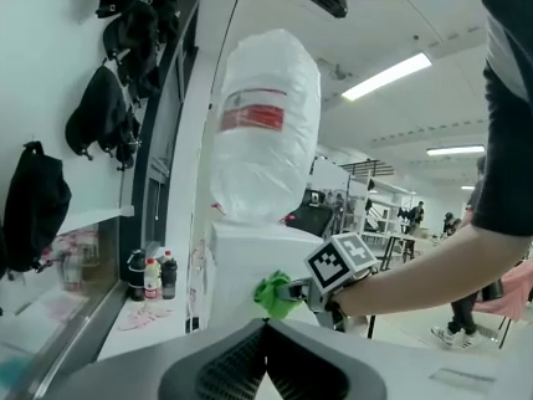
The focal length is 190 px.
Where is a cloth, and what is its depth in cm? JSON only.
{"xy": [278, 307], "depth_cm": 37.3}
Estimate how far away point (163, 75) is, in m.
0.753
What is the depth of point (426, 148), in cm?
298.9
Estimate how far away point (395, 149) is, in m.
3.510
